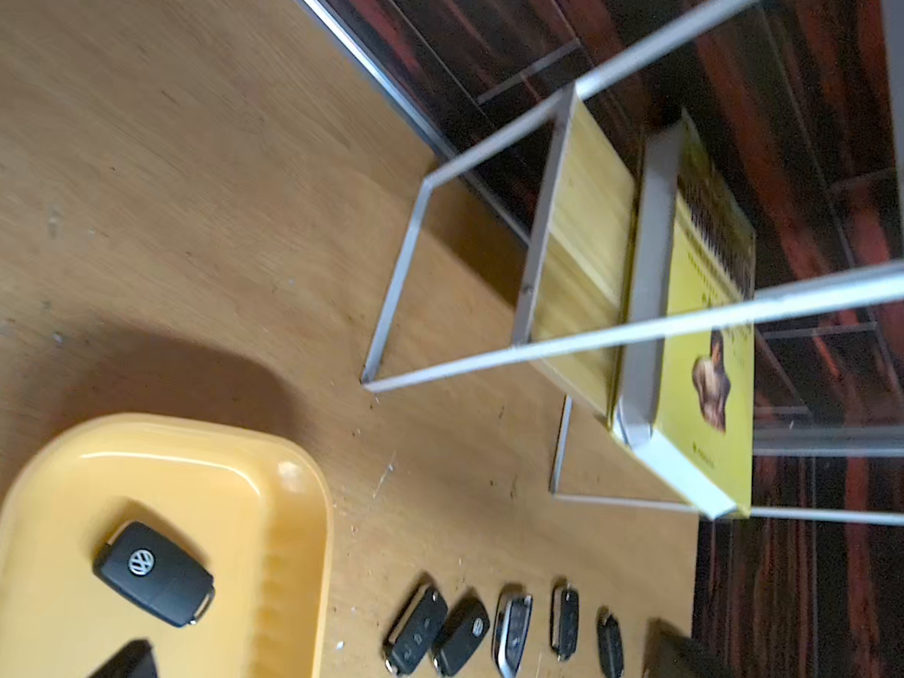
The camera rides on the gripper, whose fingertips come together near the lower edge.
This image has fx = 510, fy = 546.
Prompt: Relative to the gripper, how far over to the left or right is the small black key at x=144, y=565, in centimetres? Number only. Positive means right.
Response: -14.4

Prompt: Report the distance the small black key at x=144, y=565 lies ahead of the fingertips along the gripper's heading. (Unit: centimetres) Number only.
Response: 15.0

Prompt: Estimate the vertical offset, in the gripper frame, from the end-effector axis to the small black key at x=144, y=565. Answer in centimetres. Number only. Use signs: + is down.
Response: 13.4

